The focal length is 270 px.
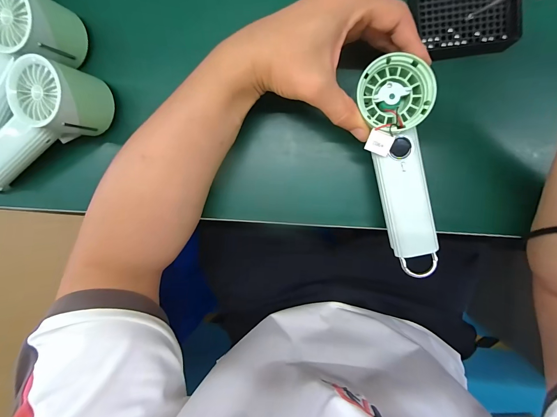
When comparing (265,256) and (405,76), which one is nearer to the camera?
(405,76)

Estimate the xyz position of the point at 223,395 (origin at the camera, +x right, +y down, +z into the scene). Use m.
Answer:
(-0.049, 0.168, 0.246)

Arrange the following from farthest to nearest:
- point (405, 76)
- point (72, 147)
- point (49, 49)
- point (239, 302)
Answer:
point (239, 302)
point (72, 147)
point (49, 49)
point (405, 76)

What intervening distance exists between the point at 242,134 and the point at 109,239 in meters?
0.161

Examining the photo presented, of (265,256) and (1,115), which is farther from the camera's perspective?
(265,256)

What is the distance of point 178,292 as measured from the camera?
0.483 m

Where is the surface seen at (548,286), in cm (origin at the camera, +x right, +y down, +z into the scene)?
(26.5, 7.6, 26.9)

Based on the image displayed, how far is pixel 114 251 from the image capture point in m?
0.254

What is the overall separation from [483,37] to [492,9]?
0.026 meters

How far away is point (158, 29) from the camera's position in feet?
1.228

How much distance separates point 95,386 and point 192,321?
1.003 ft

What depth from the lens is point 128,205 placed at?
24.5 centimetres

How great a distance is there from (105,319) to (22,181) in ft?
0.771

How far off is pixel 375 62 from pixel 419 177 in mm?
105

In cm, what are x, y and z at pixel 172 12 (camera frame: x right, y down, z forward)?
(-15.1, -28.0, 39.2)

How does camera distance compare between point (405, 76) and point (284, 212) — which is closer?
point (405, 76)

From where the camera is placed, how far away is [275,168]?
299 mm

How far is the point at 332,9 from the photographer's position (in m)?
0.200

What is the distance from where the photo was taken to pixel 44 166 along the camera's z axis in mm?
326

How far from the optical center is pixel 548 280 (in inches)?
10.55

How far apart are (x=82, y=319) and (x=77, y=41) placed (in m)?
0.276

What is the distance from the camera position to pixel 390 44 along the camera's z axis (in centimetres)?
23.2

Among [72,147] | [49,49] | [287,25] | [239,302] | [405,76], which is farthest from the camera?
[239,302]
